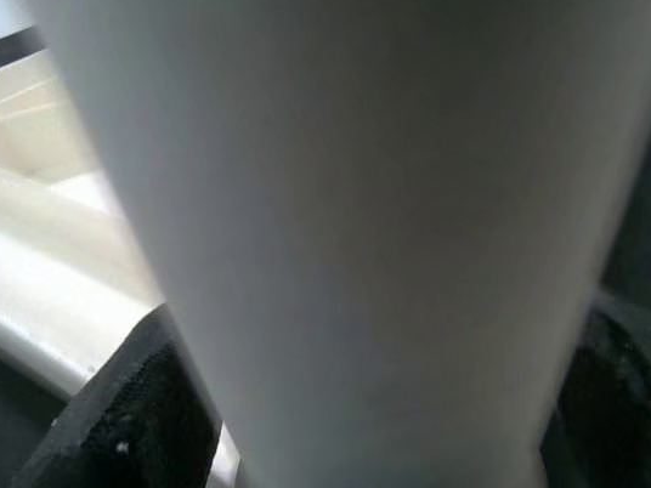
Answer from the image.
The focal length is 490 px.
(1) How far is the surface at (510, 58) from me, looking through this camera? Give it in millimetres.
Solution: Around 44 millimetres
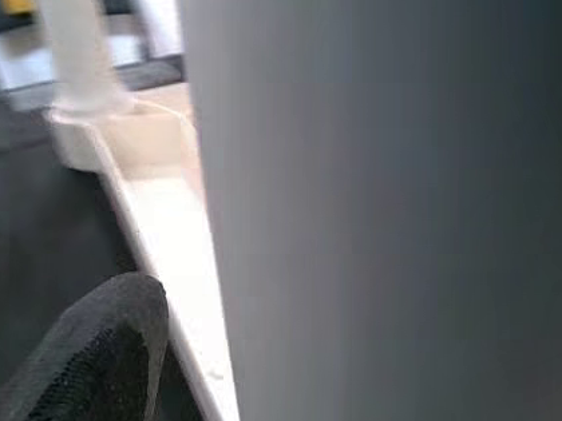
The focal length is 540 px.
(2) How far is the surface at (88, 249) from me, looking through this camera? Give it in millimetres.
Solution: Around 336 millimetres
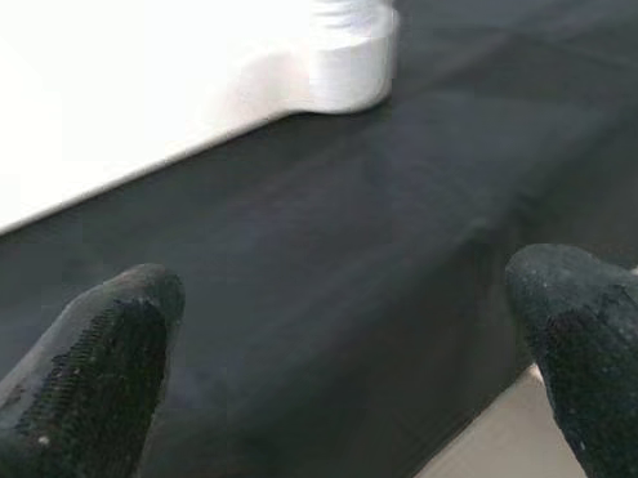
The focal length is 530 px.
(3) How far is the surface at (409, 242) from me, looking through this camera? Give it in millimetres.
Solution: Around 223 millimetres
